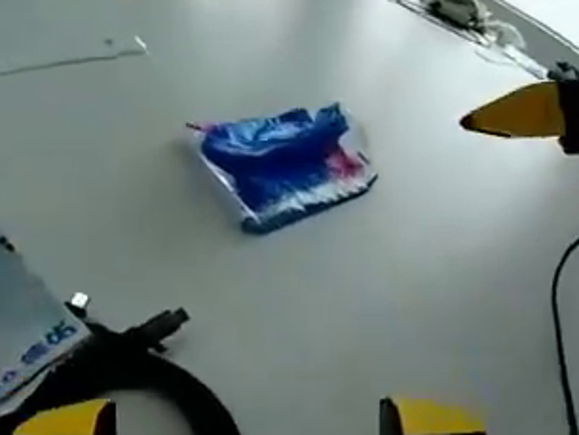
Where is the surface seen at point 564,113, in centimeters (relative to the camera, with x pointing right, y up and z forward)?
(13.5, 5.0, 15.6)

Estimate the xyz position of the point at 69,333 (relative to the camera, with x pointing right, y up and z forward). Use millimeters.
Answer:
(-94, -50, 150)

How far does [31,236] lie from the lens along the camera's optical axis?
0.641 ft

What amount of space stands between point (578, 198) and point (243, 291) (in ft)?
1.64

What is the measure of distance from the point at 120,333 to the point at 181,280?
0.166 ft

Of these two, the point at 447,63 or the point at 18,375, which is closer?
the point at 18,375

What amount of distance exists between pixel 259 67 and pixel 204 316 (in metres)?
0.33

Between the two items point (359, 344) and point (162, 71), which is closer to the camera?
point (359, 344)

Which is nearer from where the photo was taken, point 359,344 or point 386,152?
point 359,344

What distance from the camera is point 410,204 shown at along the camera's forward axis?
316mm

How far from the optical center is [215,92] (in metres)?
0.37

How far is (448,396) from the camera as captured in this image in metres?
0.20

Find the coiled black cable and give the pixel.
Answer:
(128, 418)

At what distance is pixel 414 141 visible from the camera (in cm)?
40.2

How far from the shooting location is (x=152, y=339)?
16.2 cm

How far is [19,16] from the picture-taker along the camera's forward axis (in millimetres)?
429

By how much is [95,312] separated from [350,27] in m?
0.69

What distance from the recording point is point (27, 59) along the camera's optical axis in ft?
1.11
